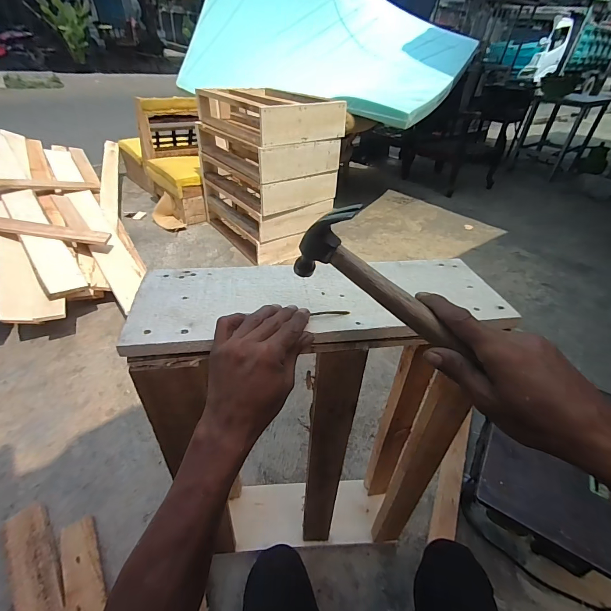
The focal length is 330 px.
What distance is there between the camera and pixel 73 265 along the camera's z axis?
135.5 cm

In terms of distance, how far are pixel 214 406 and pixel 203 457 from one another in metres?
0.046

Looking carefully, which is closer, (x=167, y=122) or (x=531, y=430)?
(x=531, y=430)

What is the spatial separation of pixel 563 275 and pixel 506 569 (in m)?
1.540

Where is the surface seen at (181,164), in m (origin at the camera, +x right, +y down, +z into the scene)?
(-0.823, -0.939, 2.222)

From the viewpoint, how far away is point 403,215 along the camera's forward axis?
7.554 feet

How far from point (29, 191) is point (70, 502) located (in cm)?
153.7

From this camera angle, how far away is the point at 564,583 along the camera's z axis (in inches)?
28.89

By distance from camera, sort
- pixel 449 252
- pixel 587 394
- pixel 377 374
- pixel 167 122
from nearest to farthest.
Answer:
pixel 587 394
pixel 377 374
pixel 449 252
pixel 167 122

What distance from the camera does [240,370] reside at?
1.023 feet

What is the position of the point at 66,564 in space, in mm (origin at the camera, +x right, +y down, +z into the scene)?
(-514, 557, 720)

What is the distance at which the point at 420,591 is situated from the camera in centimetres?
62.5

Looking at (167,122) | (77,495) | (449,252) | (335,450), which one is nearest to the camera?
(335,450)

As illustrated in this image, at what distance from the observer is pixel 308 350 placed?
395mm

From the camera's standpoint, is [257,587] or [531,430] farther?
[257,587]

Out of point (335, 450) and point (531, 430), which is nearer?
point (531, 430)

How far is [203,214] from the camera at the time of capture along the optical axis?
2.073m

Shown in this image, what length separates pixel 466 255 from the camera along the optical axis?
6.257 ft

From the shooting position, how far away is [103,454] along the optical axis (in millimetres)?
948

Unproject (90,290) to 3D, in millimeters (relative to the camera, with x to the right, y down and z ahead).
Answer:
(-894, -63, 1393)

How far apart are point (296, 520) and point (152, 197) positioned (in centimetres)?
218.4

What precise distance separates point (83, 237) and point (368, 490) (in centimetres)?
150.3

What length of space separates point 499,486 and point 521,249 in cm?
169.5
